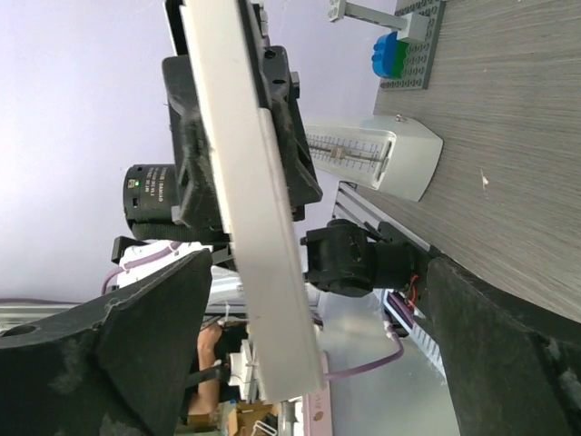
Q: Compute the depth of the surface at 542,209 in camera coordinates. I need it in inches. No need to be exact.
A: 13 inches.
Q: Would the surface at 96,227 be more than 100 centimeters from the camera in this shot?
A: No.
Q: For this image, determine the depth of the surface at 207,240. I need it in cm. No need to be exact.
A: 35 centimeters.
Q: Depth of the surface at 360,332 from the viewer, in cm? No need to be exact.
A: 66 centimeters.
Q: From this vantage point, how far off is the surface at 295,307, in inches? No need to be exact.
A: 5 inches.
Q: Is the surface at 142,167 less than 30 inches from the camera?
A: Yes.
